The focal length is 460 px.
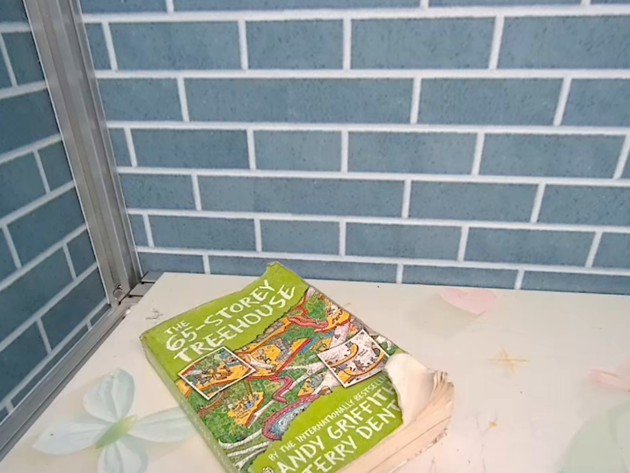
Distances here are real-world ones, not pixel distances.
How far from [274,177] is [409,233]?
0.15 m

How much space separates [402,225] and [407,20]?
0.539 ft

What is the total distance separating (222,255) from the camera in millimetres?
515

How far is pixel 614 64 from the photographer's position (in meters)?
0.41

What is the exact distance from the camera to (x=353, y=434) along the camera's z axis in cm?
24.0

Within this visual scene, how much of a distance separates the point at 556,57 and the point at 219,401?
0.37m

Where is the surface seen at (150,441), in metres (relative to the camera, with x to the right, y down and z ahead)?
(-0.107, 0.125, 0.283)

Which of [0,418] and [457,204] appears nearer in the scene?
[0,418]

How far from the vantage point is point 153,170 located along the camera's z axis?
496 mm

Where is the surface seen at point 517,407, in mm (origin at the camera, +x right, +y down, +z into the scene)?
(142, 112, 304)

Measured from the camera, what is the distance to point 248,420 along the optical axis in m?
0.26

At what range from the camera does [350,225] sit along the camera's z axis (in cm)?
48.3

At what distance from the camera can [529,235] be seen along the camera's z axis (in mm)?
461

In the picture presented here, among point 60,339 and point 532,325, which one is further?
point 60,339

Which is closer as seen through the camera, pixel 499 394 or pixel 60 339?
pixel 499 394

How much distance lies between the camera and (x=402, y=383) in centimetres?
26.0

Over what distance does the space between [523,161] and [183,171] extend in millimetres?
329

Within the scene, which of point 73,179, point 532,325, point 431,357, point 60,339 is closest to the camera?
point 431,357

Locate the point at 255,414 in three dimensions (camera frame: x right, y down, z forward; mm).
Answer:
(-36, 100, 261)

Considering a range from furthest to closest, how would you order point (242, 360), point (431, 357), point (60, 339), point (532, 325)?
point (60, 339) > point (532, 325) > point (431, 357) > point (242, 360)

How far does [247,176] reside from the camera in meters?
0.48

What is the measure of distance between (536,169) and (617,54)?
0.315 ft

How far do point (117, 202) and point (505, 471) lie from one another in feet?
1.42
